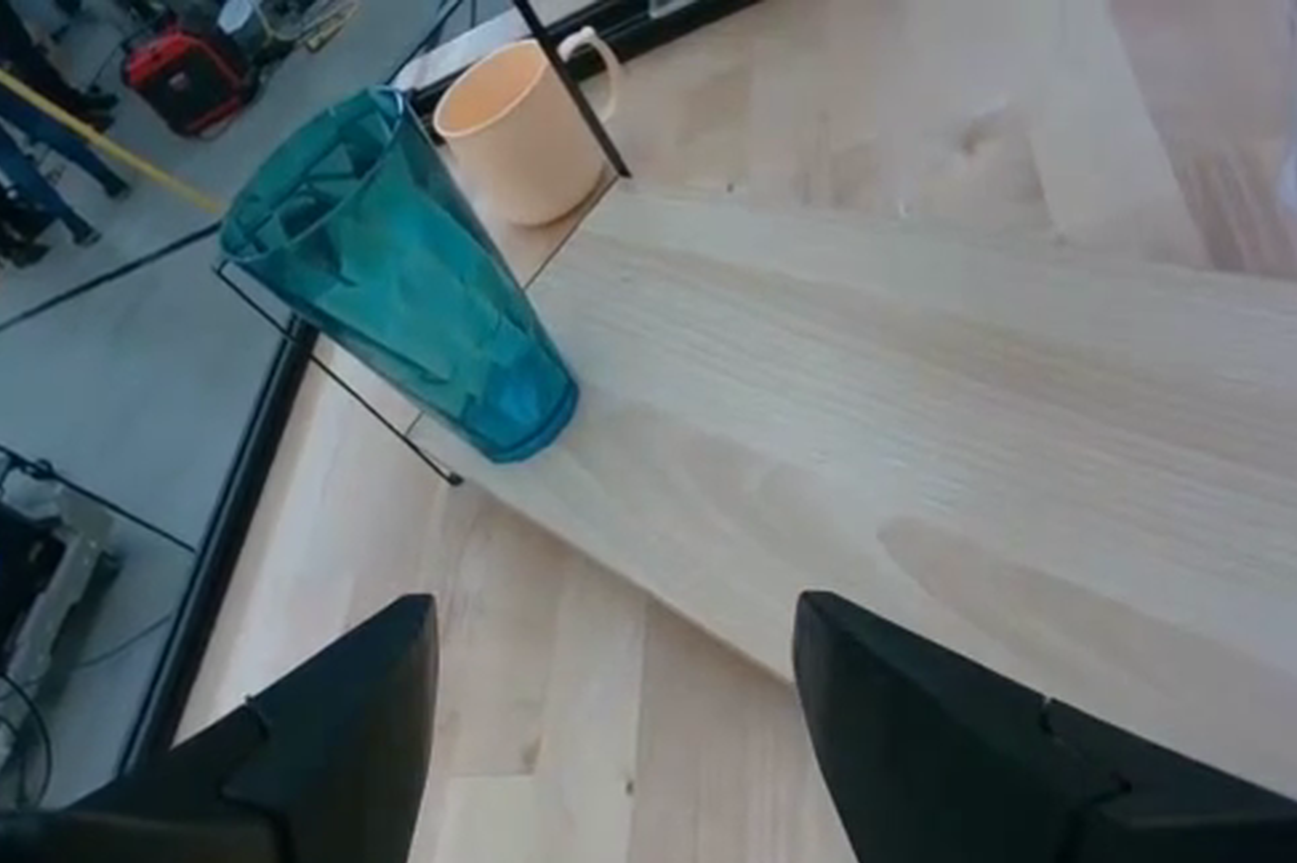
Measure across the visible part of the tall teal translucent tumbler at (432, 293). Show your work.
True size ≈ 16.8 cm
Edges: (283, 145), (564, 425)
Size in the image = √((564 - 283)² + (425 - 145)²) = 397 px
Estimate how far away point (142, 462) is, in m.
2.480
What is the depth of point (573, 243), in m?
0.483
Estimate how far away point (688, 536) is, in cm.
33.6
